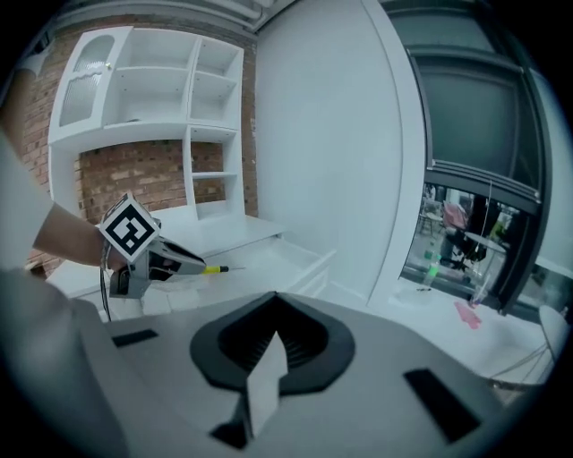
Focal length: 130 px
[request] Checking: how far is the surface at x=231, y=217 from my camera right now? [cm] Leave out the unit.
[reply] 72.5
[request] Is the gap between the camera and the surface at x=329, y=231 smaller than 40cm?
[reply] no
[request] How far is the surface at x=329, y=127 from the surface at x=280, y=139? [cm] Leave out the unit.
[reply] 36.2
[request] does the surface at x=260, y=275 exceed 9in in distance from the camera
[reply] yes
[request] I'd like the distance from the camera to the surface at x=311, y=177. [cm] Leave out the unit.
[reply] 73.7
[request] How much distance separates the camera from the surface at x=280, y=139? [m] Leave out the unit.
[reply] 0.817
